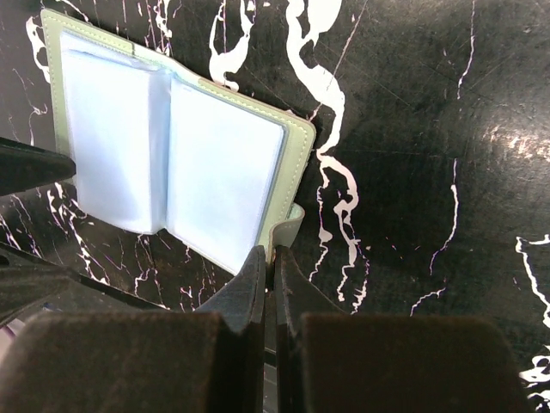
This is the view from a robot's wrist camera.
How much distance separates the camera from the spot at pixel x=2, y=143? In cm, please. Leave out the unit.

17.6

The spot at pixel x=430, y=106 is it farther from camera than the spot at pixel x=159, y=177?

no

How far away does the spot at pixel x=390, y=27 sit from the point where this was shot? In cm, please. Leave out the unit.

11.7

